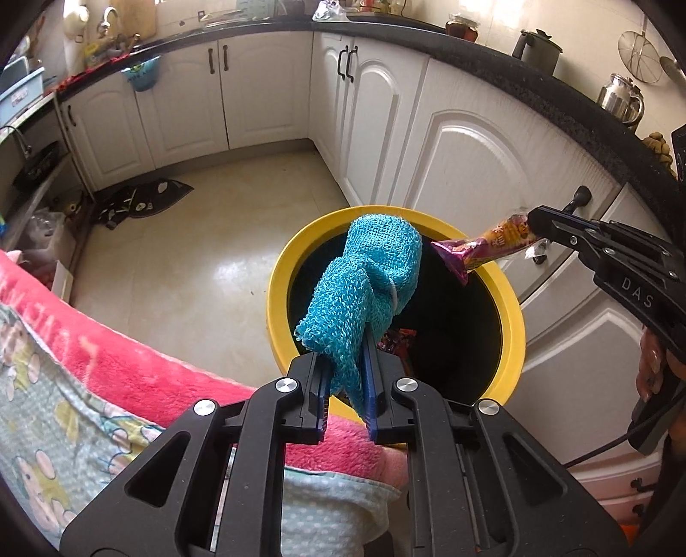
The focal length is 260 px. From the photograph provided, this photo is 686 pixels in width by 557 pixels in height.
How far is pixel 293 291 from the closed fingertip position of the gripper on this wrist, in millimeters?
130

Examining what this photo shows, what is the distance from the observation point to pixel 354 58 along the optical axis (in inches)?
23.79

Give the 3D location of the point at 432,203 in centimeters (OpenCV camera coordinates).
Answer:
(17.8, -13.7, 48.9)

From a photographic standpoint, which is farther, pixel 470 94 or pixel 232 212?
pixel 232 212

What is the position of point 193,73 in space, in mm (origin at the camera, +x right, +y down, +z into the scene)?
(-641, -857, 751)

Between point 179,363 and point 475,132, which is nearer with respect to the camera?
point 179,363

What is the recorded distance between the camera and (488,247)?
14.5cm

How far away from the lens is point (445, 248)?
152mm

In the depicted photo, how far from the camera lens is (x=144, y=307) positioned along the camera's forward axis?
0.72 m

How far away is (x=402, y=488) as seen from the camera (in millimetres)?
134

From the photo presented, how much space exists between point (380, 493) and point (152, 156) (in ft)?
4.87

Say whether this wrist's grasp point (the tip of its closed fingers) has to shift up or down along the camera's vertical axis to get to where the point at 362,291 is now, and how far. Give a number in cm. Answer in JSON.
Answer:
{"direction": "up", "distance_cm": 2.7}

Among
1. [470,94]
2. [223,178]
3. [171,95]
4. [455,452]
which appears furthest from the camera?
[223,178]

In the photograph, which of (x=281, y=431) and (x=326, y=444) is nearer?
(x=281, y=431)

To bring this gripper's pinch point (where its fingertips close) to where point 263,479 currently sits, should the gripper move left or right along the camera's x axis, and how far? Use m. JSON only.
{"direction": "left", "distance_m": 0.017}

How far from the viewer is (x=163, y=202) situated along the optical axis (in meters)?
1.02

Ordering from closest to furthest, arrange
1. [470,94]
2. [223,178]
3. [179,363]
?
[179,363] < [470,94] < [223,178]

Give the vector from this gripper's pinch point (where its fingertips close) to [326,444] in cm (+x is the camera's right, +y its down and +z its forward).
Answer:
(-0.9, 6.5, 0.1)

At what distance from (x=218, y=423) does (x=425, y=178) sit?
0.53m

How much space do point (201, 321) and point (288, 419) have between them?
79.8 cm

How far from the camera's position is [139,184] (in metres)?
1.05

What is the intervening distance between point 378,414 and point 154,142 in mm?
1428

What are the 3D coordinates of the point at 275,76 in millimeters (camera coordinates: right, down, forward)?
(-301, -886, 925)

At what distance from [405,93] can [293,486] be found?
0.63 m

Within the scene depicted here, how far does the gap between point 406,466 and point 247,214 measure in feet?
3.47

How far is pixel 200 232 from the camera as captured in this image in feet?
3.11

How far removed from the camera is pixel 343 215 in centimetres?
30.5
